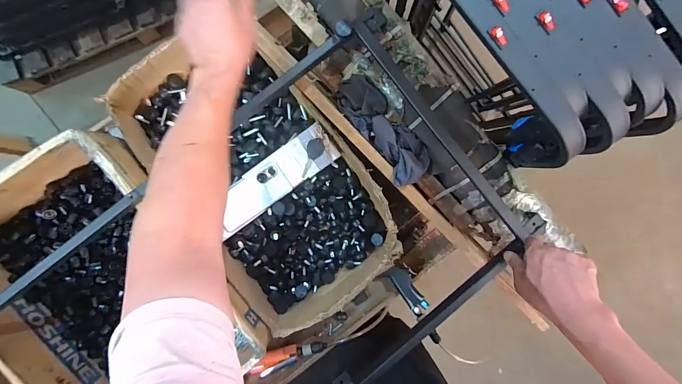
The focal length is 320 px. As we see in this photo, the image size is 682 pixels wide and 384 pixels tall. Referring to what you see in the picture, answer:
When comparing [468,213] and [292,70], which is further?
[468,213]

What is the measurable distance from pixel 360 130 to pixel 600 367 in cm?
47.8

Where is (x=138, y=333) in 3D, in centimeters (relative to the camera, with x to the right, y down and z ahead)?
(-16.5, 11.5, 26.4)

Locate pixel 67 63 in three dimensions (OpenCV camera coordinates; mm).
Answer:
(-1092, -514, 1291)

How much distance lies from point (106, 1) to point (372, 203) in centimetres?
122.7

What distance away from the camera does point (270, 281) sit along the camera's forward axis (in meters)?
0.720

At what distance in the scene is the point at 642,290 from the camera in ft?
4.989

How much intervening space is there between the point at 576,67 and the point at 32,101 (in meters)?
1.818

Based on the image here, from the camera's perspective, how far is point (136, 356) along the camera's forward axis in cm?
25.5

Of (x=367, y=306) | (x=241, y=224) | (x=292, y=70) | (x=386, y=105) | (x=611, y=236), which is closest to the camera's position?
(x=292, y=70)

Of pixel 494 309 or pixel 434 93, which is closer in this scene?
pixel 434 93

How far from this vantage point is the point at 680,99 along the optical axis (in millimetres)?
423

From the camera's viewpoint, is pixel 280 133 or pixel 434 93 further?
pixel 280 133

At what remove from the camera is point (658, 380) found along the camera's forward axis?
373 millimetres

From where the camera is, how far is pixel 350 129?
592 mm

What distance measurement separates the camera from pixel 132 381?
242mm

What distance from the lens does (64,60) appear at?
1.281 m

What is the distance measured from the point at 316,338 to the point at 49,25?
1.433 metres

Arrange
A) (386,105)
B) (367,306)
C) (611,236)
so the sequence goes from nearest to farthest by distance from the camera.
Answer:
(386,105)
(367,306)
(611,236)

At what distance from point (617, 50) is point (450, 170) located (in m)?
0.274

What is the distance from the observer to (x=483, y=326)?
1.635 meters

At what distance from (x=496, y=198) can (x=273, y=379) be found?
2.217 ft

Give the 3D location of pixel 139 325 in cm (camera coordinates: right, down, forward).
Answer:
(-16.6, 11.0, 26.7)
